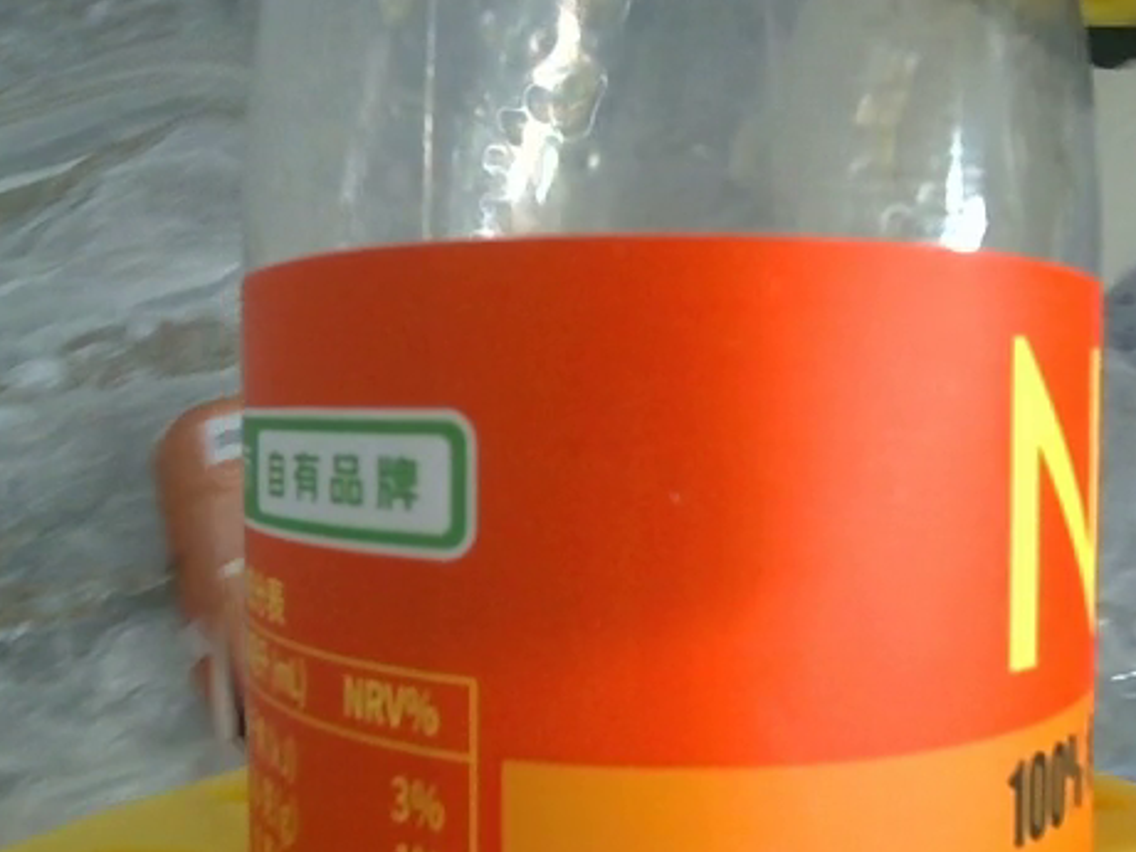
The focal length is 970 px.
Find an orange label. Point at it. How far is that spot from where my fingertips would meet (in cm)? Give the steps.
Where the fingertips would meet: pixel (665, 805), depth: about 9.3 cm
Orange label: pixel (670, 660), depth: about 4.5 cm
Ahead = object depth - fingertip depth = 4.5 - 9.3 = -4.8 cm
Right of the fingertips: about 0.0 cm
Down from the fingertips: about -2.5 cm
Total distance = sqrt(ahead^2 + right^2 + down^2) = sqrt((-4.8)^2 + 0.0^2 + (-2.5)^2) = 5.4 cm
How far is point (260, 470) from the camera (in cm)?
5.5
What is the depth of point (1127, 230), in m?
0.456
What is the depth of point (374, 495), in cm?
4.9
